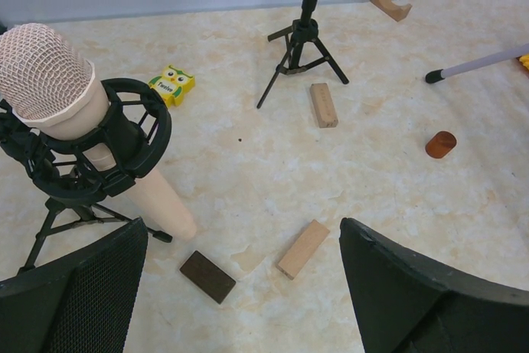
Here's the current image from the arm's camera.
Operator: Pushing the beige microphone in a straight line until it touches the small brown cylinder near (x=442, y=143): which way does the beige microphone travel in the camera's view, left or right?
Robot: Right.
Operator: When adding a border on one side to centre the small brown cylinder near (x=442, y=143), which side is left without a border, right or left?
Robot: Left.
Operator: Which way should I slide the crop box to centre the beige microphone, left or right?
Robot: Left.
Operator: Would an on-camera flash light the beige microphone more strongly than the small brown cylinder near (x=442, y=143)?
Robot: Yes.
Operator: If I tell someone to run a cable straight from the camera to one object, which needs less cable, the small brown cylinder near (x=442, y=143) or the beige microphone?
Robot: The beige microphone.
